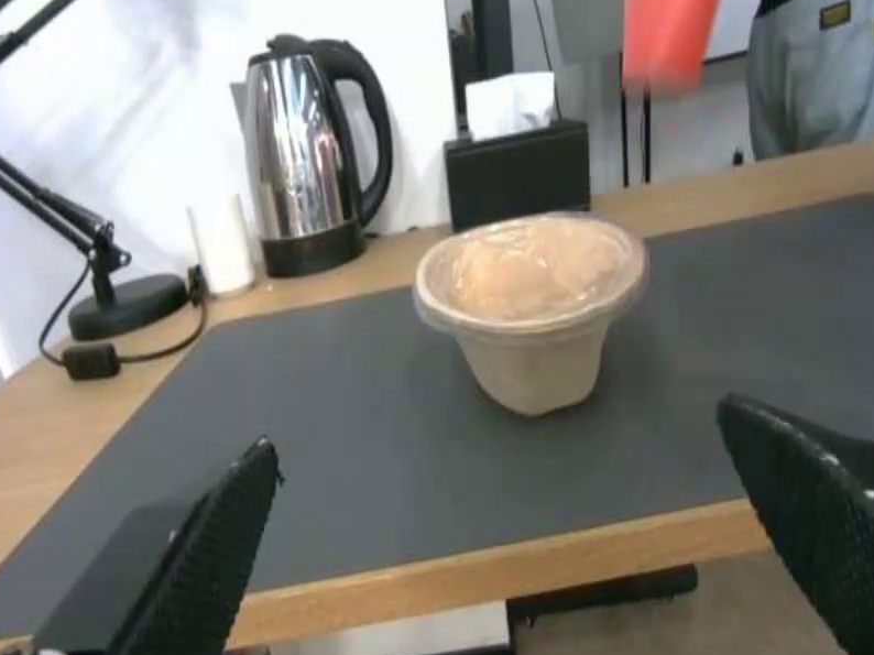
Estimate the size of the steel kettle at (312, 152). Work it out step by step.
Real span ≈ 19.5 cm
Edge pixels: (247, 160), (390, 143)
Span in the image = √((390 - 247)² + (160 - 143)²) = 144 px
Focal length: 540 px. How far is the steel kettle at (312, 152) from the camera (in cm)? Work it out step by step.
Depth = focal length · real span / span in the image = 540 · 19.5 / 144 = 73.1 cm
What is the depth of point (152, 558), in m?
0.083
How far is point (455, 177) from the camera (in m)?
0.723
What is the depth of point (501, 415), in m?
0.336
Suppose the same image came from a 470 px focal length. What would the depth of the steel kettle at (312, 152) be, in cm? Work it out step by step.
Depth = focal length · real span / span in the image = 470 · 19.5 / 144 = 63.6 cm
